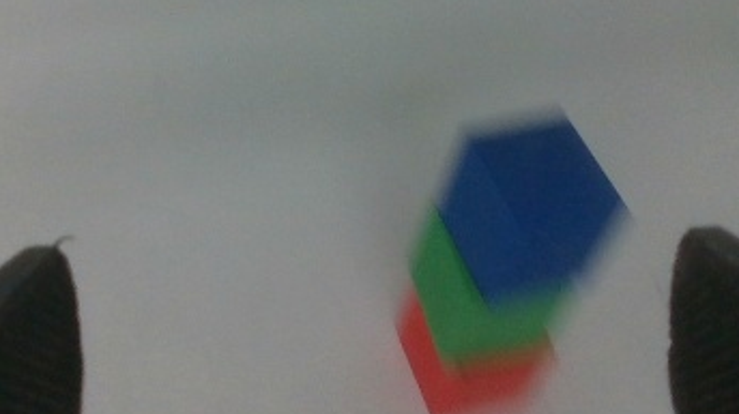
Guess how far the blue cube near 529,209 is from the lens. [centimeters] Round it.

38 cm.

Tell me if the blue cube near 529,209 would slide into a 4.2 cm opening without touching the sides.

No.

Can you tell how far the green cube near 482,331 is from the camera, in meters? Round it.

0.41 m.

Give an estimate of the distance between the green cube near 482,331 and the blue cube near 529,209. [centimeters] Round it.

7 cm.

